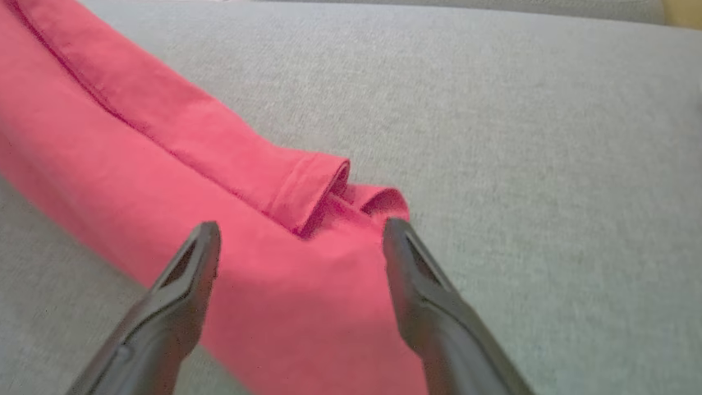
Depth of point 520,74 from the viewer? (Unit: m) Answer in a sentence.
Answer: It's about 0.288 metres away.
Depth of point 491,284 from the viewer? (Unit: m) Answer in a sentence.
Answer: It's about 0.180 metres away.
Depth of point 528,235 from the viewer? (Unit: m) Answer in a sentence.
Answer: It's about 0.196 metres away.
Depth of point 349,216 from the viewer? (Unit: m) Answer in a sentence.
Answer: It's about 0.181 metres away.
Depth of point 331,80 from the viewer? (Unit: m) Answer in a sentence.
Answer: It's about 0.275 metres away.
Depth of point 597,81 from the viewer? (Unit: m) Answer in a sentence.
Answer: It's about 0.287 metres away.
